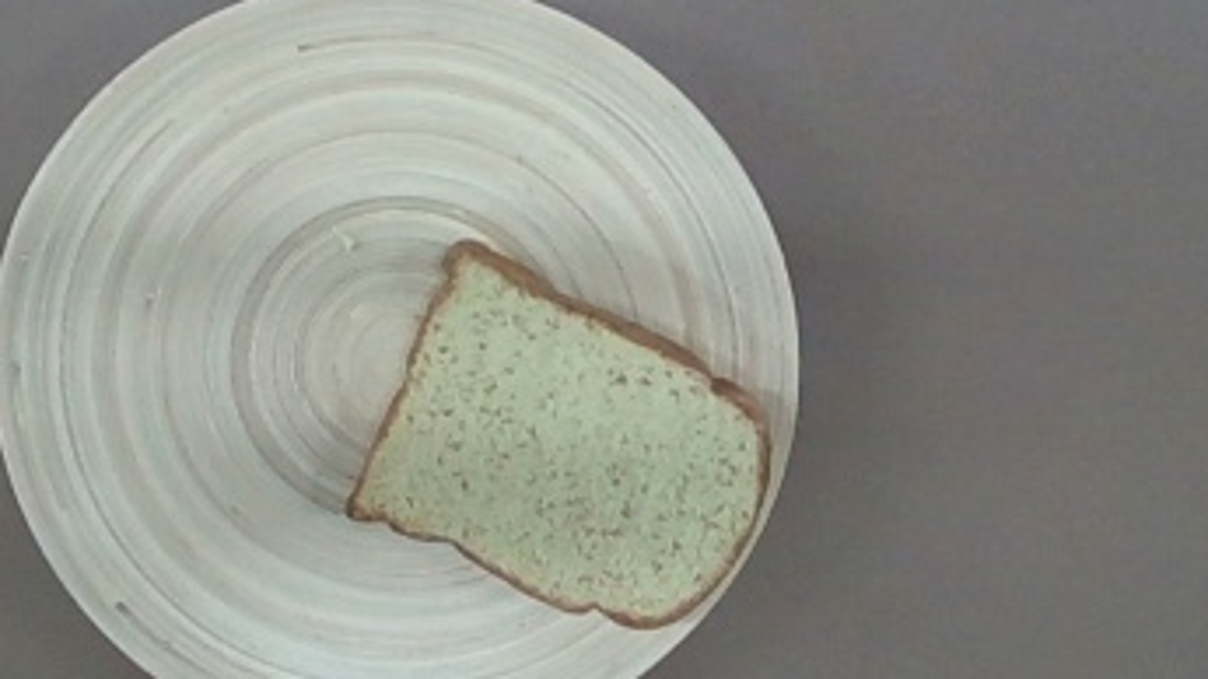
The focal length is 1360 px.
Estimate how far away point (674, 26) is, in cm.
51.3
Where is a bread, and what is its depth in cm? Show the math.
Pixel: (558, 446)
Edge pixels: (406, 376), (756, 530)
Apparent span = √((756 − 406)² + (530 − 376)²) = 382 px
True span ≈ 14.1 cm
Depth = focal length × true span ÷ apparent span = 1360 × 14.1 ÷ 382 = 50.2 cm
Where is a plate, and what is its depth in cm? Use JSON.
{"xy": [232, 239], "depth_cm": 51.3}
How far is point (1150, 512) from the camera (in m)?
0.56
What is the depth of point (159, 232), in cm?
50.5
